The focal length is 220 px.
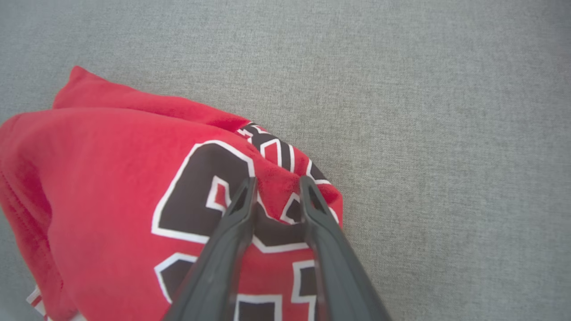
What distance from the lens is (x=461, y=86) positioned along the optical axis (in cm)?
13.7

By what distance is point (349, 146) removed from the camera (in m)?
0.136

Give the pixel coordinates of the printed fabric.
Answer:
(111, 178)

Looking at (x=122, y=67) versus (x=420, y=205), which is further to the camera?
(x=122, y=67)

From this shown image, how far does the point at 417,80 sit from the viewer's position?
0.141 metres

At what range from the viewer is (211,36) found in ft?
0.550

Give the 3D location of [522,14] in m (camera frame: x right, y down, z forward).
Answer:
(0.173, -0.120, 0.147)

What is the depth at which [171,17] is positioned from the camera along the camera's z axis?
179 millimetres

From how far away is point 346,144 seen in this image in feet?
0.449

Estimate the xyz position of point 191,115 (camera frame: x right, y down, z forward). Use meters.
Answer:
(-0.061, -0.041, 0.143)

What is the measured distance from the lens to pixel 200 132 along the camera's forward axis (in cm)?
11.8

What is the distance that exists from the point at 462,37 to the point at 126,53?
25.4cm

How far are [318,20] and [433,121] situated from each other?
11.0 centimetres

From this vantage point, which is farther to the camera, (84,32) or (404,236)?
(84,32)

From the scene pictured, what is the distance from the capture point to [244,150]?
0.377ft

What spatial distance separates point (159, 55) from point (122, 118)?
0.264ft

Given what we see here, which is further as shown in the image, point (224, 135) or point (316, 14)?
point (316, 14)

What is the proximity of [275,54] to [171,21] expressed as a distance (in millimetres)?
98
